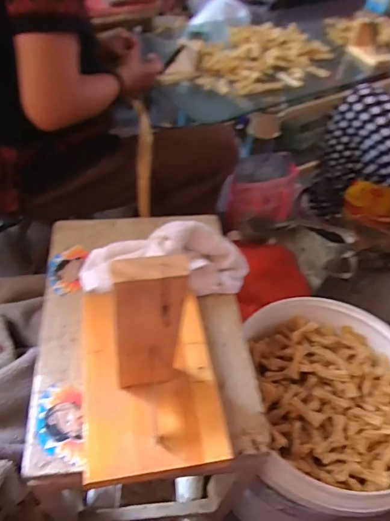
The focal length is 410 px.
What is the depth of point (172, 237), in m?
0.512
